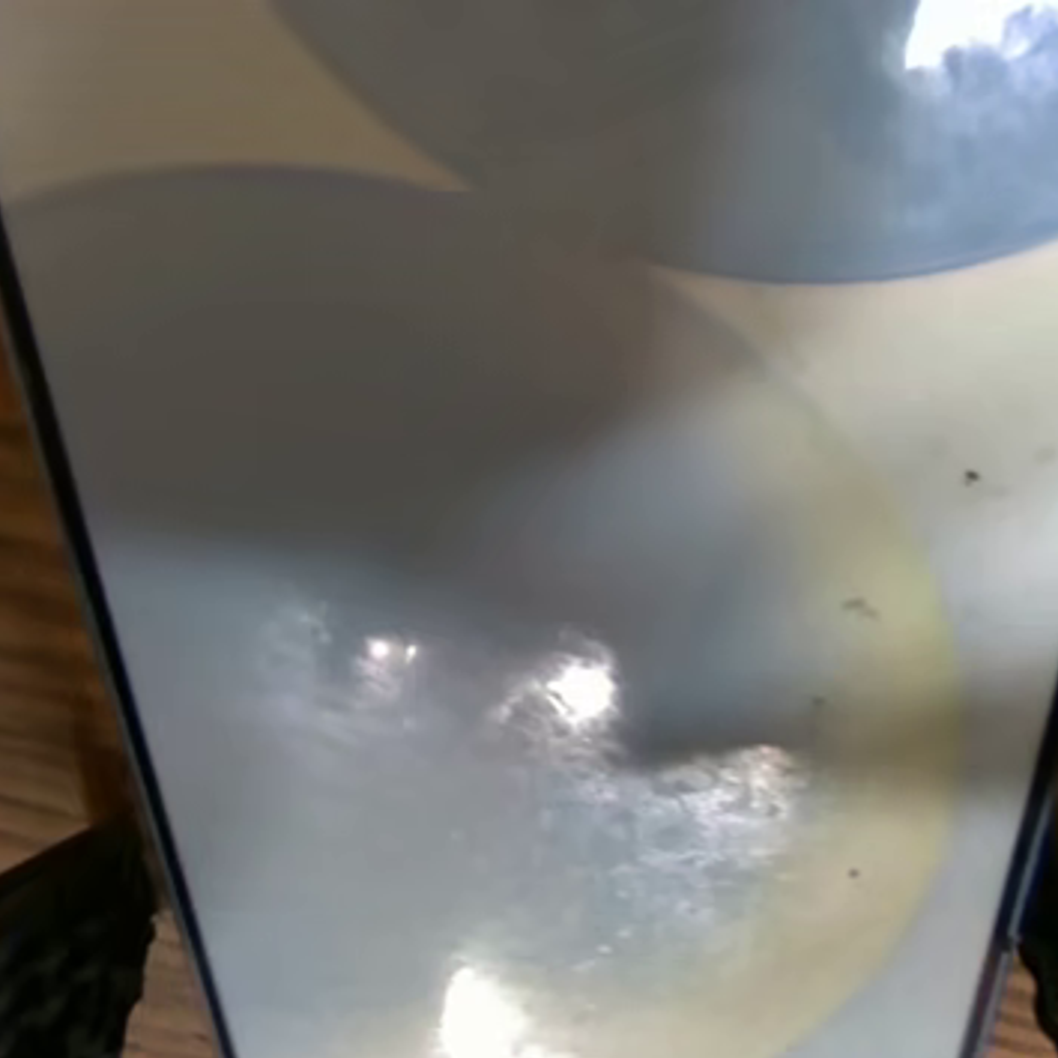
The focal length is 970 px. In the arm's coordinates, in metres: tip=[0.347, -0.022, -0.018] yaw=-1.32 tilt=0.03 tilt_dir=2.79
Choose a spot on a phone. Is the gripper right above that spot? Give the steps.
Phone: pixel (590, 330)
Spot straight below the gripper: (588, 883)
Error right in the picture: about 0.000 m
Error up in the picture: about 0.057 m
Picture right, in the arm's axes = (cos(yaw), sin(yaw)) = (cos(-1.32), sin(-1.32)) = (0.248, -0.969)
Picture up, in the arm's axes = (-sin(yaw), cos(yaw)) = (0.969, 0.248)
Move = error right * picture right + error up * picture up = 0.000 * (0.248, -0.969) + 0.057 * (0.969, 0.248) = (0.055, 0.014) m
New position = tip + move = (0.347, -0.022) + (0.055, 0.014) = (0.402, -0.008) m
Length of the move = sqrt(0.055^2 + 0.014^2) = 0.057 m
Lined up (within 0.02 m)? 0.057 >= 0.02, so no
